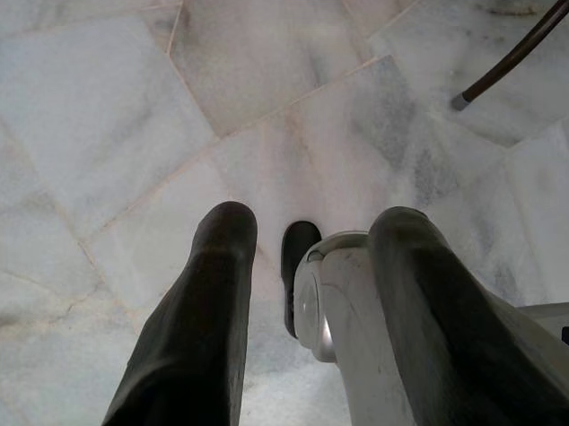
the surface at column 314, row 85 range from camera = 632 millimeters
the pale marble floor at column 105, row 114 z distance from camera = 617 millimeters
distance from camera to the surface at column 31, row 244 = 615 millimeters
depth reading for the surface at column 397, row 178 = 638 millimeters
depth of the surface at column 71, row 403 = 617 millimeters
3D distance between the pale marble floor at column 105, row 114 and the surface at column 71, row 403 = 492 millimeters
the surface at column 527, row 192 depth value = 651 millimeters
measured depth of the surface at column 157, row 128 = 620 millimeters
